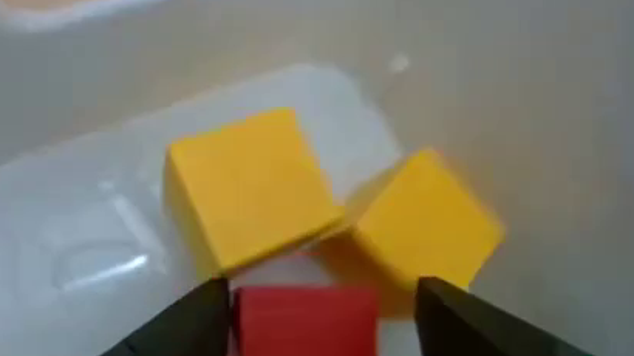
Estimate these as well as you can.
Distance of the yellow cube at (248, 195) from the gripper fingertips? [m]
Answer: Distance from the claw tips to the yellow cube at (248, 195) is estimated at 0.028 m.
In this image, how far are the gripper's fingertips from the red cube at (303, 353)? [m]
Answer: The separation between the fingertips and the red cube at (303, 353) measures 0.014 m.
